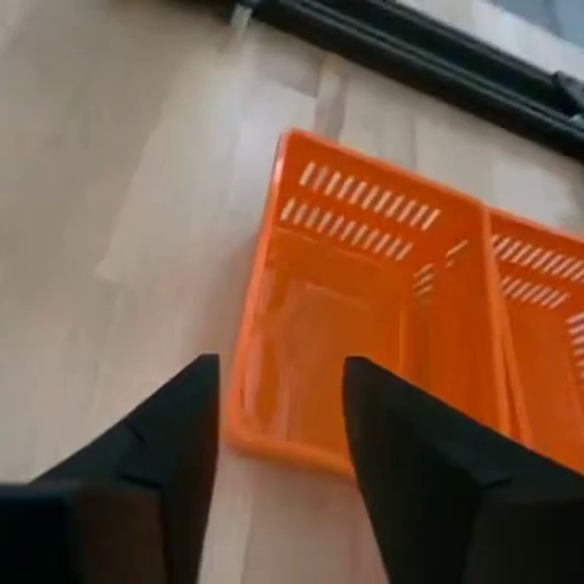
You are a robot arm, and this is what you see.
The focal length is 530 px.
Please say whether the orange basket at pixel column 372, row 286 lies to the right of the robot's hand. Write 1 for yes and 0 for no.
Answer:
1
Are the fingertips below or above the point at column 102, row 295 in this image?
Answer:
In the image, the fingertips are below the point at column 102, row 295.
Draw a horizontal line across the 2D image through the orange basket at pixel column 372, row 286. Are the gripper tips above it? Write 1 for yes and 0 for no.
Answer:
0.
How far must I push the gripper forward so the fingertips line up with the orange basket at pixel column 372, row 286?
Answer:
Roughly 18.1 cm ahead of the tips.
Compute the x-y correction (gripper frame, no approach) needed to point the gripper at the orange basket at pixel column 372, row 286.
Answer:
It's 6.4 cm right and 4.5 cm down in the gripper's frame.
